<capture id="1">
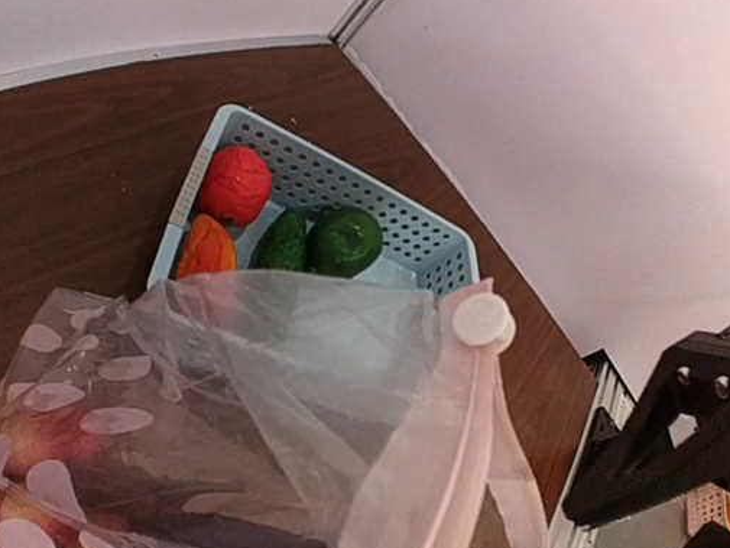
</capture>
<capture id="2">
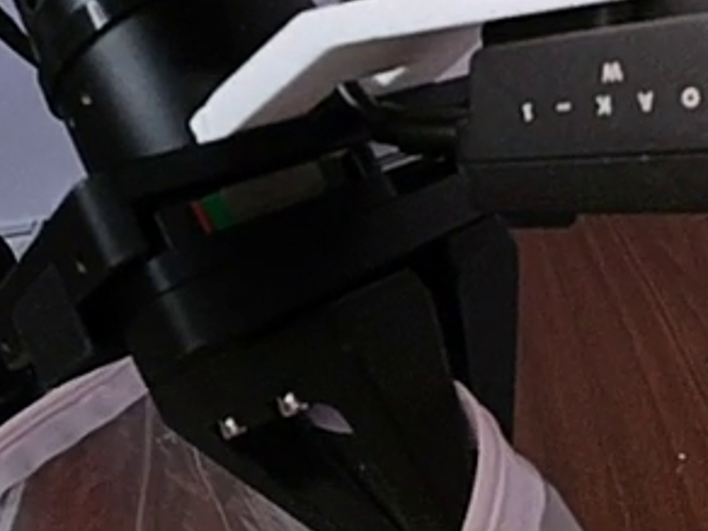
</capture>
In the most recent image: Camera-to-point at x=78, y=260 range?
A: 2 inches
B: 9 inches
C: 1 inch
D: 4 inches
D
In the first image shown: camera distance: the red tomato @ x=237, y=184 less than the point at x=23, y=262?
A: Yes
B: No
B
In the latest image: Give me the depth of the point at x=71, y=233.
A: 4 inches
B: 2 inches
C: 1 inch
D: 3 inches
A
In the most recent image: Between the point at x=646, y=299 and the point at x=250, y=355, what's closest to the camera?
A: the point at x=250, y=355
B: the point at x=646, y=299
A
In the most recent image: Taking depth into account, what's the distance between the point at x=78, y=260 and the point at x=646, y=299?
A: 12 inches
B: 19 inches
B
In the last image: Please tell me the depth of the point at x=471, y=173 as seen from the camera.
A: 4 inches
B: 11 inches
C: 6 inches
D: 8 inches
A
